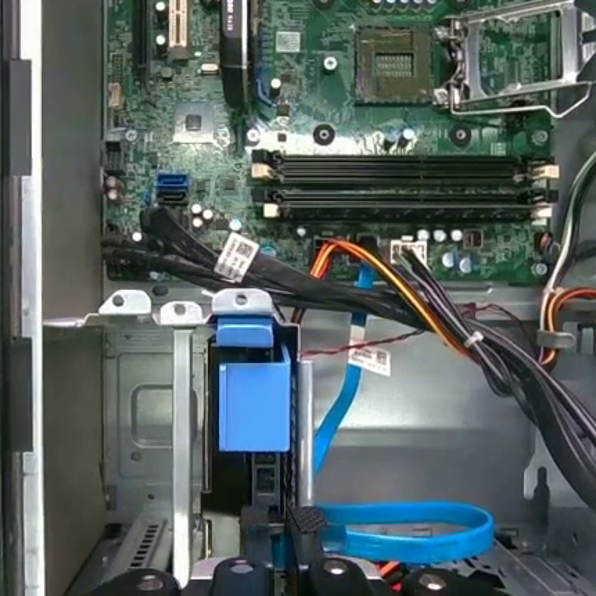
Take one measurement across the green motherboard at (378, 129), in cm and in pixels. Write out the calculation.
Physical size ~ 24.1 cm
Edge pixels: (109, 125), (549, 133)
Size in the image = sqrt((549 - 109)**2 + (133 - 125)**2) = 440 px
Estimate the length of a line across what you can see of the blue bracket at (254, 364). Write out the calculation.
Physical size ~ 4.0 cm
Edge pixels: (254, 316), (256, 453)
Size in the image = sqrt((256 - 254)**2 + (453 - 316)**2) = 137 px
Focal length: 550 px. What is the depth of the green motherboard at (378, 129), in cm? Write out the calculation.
Distance from the camera = focal length * physical size / size in the image = 550 * 24.1 / 440 = 30.1 cm
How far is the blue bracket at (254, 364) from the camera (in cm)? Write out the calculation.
Distance from the camera = focal length * physical size / size in the image = 550 * 4.0 / 137 = 16.1 cm
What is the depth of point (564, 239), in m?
0.295
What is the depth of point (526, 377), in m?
0.237
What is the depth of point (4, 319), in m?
0.147
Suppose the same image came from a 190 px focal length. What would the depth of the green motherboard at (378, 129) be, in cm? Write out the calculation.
Distance from the camera = focal length * physical size / size in the image = 190 * 24.1 / 440 = 10.4 cm
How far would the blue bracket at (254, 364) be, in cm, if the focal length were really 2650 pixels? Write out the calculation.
Distance from the camera = focal length * physical size / size in the image = 2650 * 4.0 / 137 = 77.4 cm
